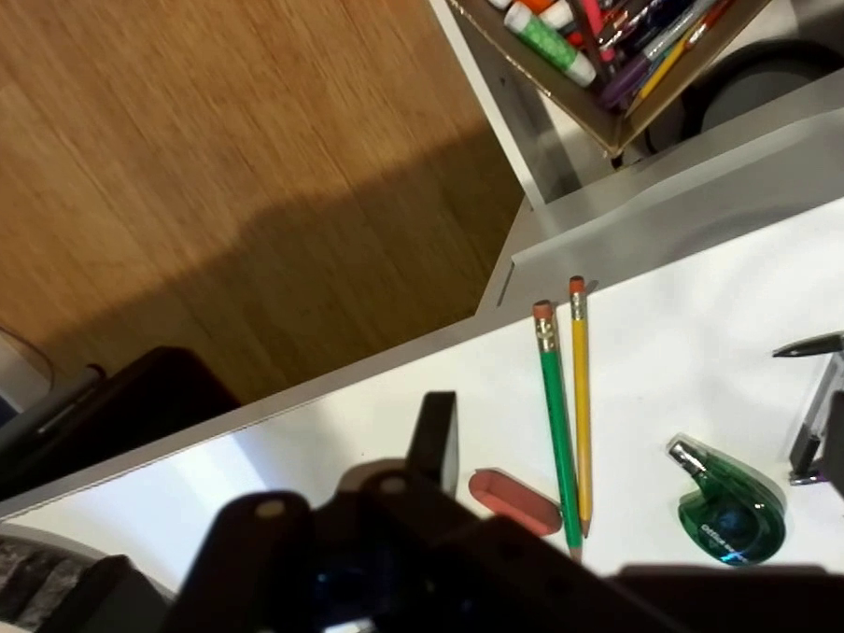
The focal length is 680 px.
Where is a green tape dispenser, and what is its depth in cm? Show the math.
Position in the image: (734, 508)
Edge pixels: (696, 546), (742, 463)
Apparent span = sqrt((742 - 696)^2 + (546 - 463)^2) = 95 px
Actual span ≈ 5.3 cm
Distance = focal length * actual span / apparent span = 680 * 5.3 / 95 = 37.9 cm
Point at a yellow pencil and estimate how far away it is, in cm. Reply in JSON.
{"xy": [581, 402], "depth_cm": 35.6}
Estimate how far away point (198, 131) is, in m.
1.099
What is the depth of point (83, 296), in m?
1.281
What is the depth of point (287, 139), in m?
1.085
